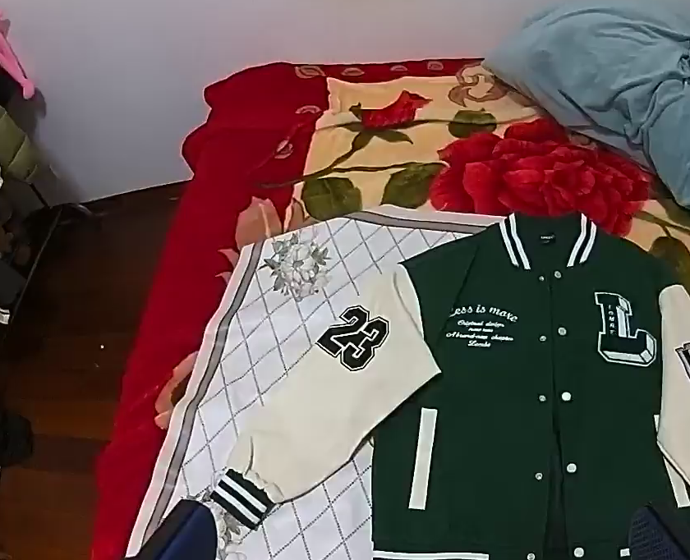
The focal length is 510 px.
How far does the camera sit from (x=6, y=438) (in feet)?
4.43

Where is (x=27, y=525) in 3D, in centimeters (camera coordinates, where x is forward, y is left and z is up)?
(121.7, 105.1, -71.2)

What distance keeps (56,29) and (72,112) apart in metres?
0.36

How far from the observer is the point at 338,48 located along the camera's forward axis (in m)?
1.43

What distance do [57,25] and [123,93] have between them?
0.37 m

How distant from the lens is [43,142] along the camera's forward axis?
5.648ft

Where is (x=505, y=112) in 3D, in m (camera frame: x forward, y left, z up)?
(1.213, -0.402, 0.448)

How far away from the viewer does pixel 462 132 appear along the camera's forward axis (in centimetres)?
119.6

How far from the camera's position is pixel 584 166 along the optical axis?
1055mm

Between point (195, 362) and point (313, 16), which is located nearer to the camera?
point (195, 362)

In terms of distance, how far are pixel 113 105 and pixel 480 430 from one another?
5.357ft

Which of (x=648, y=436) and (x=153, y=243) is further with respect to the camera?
(x=153, y=243)

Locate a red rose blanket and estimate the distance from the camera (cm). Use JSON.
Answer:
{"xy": [498, 169], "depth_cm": 109.5}

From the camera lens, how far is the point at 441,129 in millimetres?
1215

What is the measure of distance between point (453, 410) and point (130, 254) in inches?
57.81

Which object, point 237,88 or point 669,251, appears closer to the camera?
point 669,251

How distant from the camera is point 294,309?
94.3cm

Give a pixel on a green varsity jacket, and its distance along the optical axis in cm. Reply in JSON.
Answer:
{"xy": [498, 406], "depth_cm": 75.5}

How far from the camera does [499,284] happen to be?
894 mm
